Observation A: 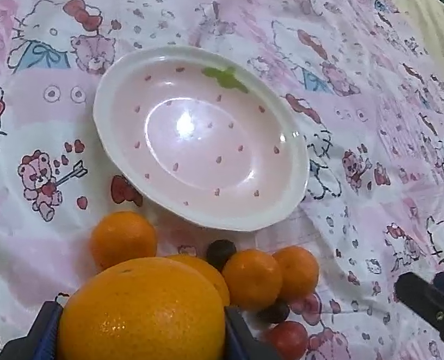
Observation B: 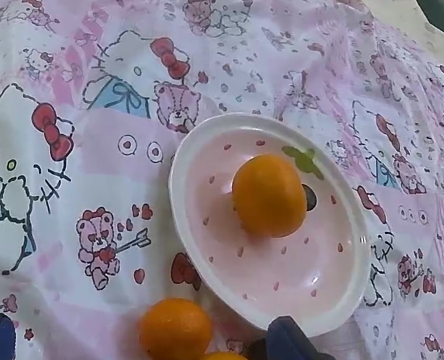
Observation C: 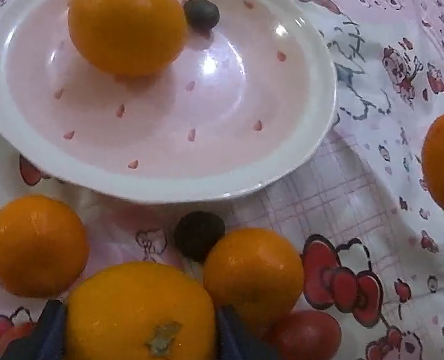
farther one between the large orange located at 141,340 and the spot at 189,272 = spot at 189,272
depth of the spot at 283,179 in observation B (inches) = 9.7
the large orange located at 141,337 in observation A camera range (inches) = 3.3
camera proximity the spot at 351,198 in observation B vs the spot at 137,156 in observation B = spot at 137,156 in observation B
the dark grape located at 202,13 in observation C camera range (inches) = 7.8
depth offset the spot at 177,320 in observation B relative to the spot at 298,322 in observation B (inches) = -2.0
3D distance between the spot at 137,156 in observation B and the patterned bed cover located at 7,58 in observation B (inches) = 5.4
